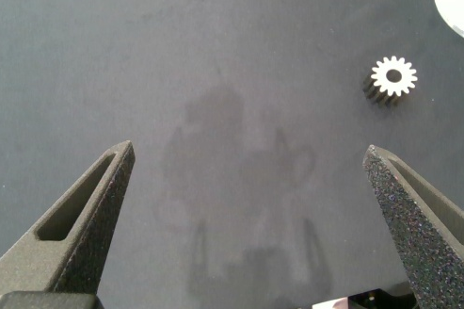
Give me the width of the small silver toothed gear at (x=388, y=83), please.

1.5 in.

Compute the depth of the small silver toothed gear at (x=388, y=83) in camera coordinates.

11.5 in.

